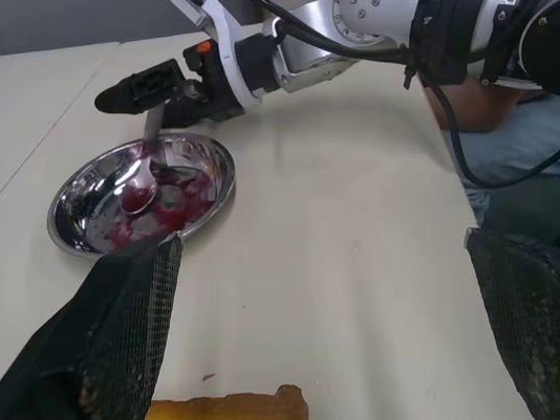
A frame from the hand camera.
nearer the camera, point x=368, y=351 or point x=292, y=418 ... point x=292, y=418
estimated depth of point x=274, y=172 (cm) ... 33.5
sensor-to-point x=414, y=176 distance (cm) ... 30.7
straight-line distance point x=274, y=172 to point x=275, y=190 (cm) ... 2.1
